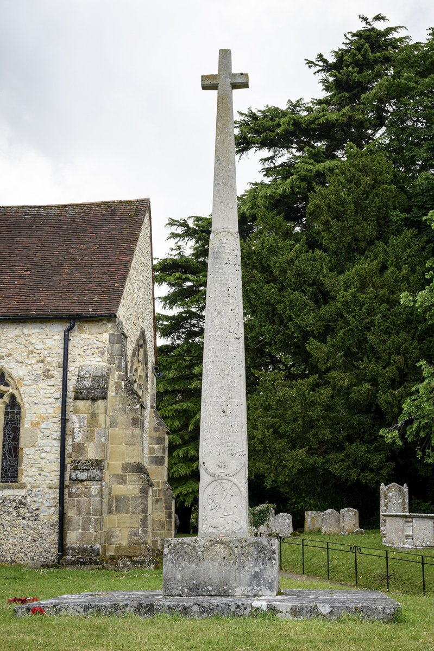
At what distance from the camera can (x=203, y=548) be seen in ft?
22.4

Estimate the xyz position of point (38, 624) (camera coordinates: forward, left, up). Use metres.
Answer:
(6.15, 1.56, -2.61)

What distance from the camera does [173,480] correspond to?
27.7 metres

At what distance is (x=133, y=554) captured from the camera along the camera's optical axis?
14.5 m

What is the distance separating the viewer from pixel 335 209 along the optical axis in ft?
85.4

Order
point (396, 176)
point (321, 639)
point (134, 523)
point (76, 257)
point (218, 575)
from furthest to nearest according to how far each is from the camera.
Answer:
point (396, 176), point (76, 257), point (134, 523), point (218, 575), point (321, 639)

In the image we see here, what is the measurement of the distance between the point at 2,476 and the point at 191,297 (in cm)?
1588

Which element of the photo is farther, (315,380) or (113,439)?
(315,380)

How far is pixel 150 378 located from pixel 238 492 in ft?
42.5

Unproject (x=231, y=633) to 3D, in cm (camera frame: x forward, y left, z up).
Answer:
(557, -12, -244)

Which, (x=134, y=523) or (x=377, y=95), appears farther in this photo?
(x=377, y=95)

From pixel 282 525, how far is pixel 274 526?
14.5 inches

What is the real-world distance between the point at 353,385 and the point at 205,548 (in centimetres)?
1735

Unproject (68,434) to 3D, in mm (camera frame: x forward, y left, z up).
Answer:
(15250, 3211, -2358)

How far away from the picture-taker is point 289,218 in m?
30.7

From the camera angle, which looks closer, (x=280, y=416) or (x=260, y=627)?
(x=260, y=627)

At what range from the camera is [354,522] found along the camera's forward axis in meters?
21.5

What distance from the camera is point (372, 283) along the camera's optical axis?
79.6 ft

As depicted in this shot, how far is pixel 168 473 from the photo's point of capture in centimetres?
2786

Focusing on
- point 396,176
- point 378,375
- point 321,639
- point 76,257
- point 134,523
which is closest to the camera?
point 321,639

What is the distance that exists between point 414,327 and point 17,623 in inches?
753

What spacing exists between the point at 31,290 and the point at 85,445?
4.06m

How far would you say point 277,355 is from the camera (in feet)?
90.6
